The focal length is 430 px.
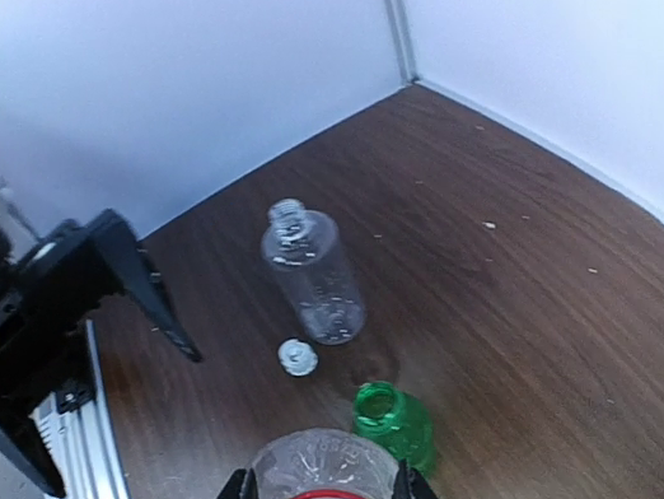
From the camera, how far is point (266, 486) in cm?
11.2

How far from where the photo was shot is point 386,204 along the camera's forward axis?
0.578 metres

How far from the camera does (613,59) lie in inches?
16.21

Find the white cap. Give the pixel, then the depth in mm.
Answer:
(297, 358), 433 mm

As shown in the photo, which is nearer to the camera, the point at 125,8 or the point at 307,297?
the point at 307,297

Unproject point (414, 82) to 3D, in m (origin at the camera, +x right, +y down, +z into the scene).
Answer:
(0.167, -0.338, 0.822)

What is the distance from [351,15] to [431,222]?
43.2 cm

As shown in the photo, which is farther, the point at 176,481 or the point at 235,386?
the point at 235,386

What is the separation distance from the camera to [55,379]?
20.2cm

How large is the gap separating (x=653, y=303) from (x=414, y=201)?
32.9 cm

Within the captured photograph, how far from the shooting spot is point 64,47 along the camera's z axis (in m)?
0.487

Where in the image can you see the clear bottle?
(312, 276)

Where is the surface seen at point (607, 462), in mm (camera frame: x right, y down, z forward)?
(245, 185, 296)

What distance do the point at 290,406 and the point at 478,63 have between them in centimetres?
58.7

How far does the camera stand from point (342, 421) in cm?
39.5

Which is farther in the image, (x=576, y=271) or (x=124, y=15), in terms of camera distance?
(x=124, y=15)

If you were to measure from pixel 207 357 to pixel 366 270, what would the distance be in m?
0.216

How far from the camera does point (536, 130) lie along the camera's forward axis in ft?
1.980

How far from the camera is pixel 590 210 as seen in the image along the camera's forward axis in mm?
480
